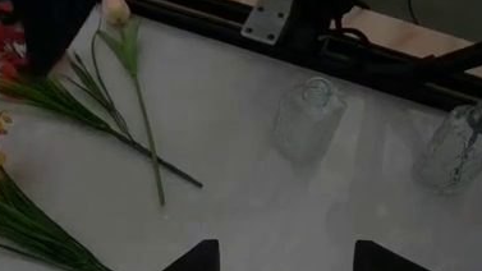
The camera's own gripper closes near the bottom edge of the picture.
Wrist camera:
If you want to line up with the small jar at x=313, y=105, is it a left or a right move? right
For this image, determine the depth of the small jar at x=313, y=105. approximately 0.427m
